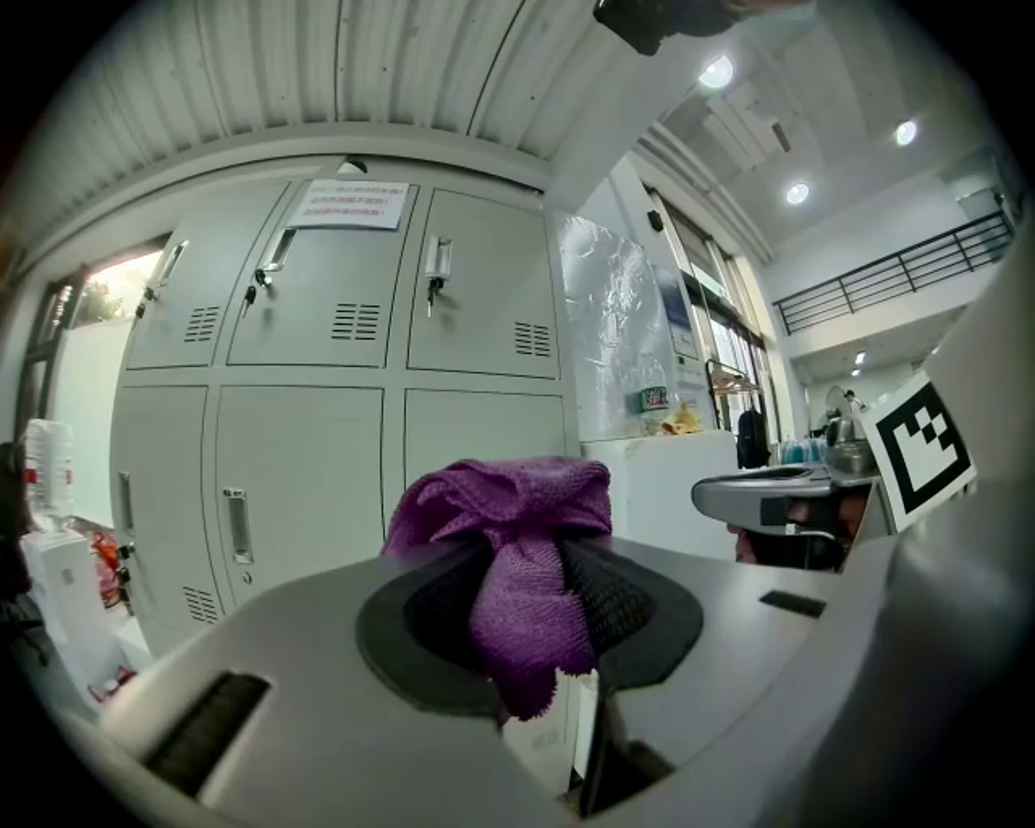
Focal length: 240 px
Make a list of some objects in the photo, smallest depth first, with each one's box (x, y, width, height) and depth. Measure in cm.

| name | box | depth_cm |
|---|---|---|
| grey metal locker | [404, 390, 162, 95] | 34.2 |
| white cabinet | [582, 430, 155, 131] | 40.1 |
| grey metal locker | [409, 189, 151, 189] | 40.1 |
| clear water bottle | [639, 356, 31, 81] | 54.3 |
| green container | [639, 387, 31, 25] | 54.6 |

